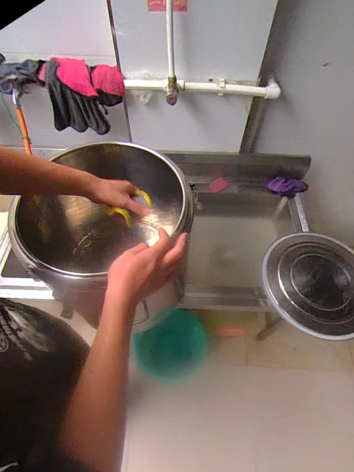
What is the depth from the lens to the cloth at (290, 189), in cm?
113.7
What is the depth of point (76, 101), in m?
0.828
